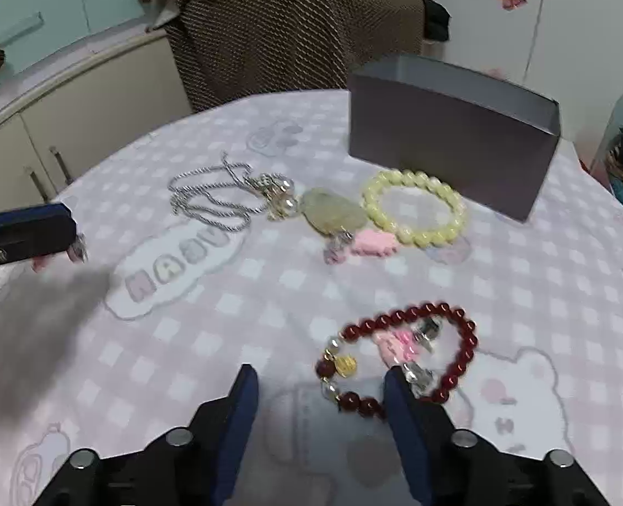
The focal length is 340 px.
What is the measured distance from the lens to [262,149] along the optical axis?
0.886 feet

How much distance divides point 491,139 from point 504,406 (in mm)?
151

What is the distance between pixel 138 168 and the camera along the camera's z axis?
27.2 cm

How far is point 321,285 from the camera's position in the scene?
0.558 feet

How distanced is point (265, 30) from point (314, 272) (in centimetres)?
66.4

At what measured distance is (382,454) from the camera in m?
0.111

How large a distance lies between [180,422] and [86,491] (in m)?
0.077

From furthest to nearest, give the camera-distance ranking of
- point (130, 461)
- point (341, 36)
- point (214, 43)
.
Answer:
point (214, 43)
point (341, 36)
point (130, 461)

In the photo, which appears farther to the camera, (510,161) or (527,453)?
(510,161)

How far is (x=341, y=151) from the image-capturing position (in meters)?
0.262

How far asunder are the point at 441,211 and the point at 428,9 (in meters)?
1.037

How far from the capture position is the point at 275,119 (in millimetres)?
312

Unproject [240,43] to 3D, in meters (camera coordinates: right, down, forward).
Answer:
(-0.165, -0.490, 0.672)

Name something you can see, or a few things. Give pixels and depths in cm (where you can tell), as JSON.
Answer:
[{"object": "worktop", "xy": [569, 271], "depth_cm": 16.8}, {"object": "red bead bracelet", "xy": [403, 355]}]

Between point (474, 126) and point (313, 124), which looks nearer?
point (474, 126)

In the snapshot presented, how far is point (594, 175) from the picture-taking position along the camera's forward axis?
0.945 meters

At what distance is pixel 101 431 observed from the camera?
0.385 feet

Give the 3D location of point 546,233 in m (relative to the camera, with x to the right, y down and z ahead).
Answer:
(0.159, -0.018, 0.191)
